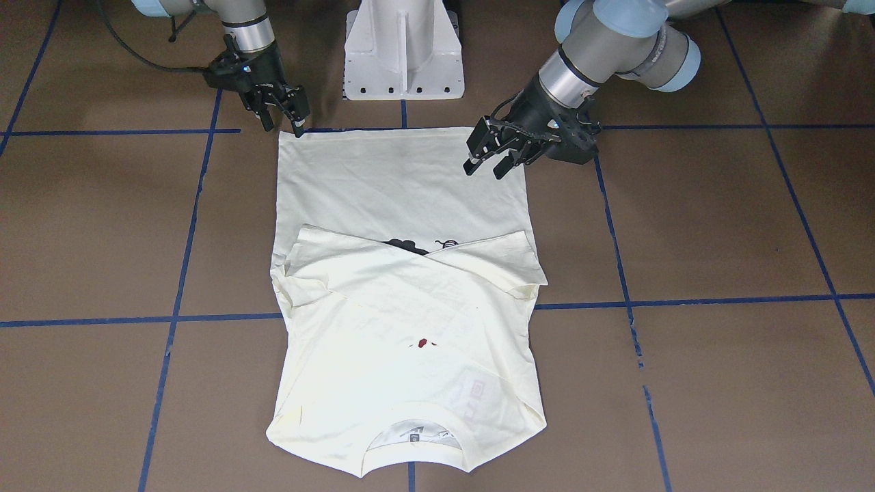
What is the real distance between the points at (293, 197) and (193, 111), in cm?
31.6
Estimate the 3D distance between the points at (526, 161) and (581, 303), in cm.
28.4
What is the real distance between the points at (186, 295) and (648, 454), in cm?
81.8
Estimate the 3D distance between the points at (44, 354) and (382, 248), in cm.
58.1
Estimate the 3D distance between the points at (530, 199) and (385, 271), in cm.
32.5
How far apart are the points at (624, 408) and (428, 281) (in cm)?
39.0
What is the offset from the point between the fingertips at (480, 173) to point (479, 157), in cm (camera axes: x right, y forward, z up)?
-0.7, -5.8, 1.4
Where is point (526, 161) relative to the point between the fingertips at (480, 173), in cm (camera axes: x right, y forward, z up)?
7.2, -1.2, 1.7
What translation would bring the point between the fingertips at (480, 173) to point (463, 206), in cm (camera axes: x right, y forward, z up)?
-1.9, 16.0, -3.8
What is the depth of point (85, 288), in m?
0.824
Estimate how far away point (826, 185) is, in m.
0.994
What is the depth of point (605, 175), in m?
0.976
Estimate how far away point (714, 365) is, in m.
0.818
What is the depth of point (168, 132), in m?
0.969
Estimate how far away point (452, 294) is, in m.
0.843
